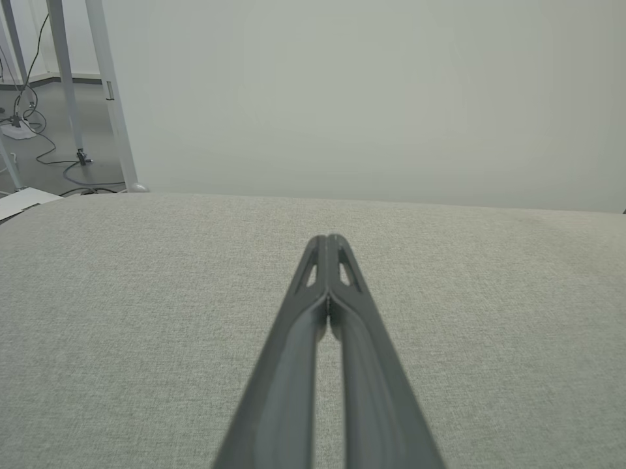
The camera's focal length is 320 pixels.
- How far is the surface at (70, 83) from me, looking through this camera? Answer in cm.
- ~114.2 centimeters
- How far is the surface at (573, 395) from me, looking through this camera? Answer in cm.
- ~21.6 centimeters
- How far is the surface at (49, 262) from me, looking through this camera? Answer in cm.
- ~28.8 centimeters
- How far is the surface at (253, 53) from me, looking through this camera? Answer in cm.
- ~51.5 centimeters
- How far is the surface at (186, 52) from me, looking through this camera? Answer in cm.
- ~51.6 centimeters
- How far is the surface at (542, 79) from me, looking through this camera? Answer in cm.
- ~53.4 centimeters
